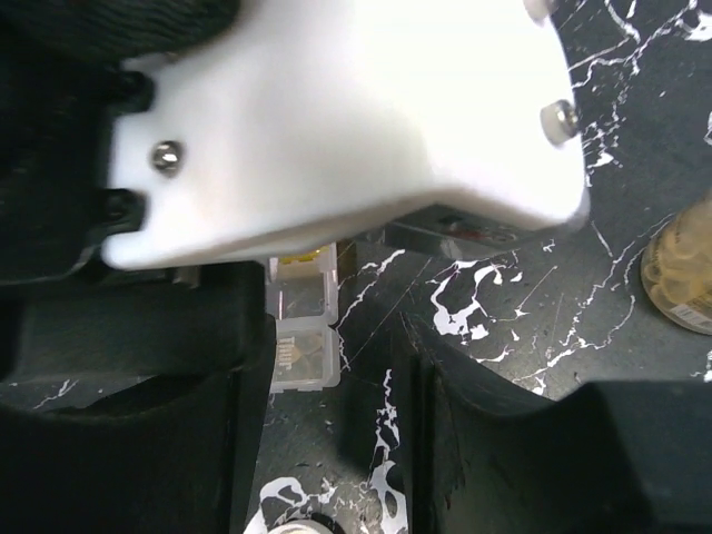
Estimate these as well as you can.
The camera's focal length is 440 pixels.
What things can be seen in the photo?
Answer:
Gripper, clear compartment box, amber container, marbled surface
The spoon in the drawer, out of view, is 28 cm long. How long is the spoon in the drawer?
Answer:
The spoon in the drawer is 28 cm long.
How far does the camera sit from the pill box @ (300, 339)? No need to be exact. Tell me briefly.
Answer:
19 centimetres from the camera.
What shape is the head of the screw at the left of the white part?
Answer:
The screw head is round.
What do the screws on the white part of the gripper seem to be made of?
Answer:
They seem to be made of shiny metal.
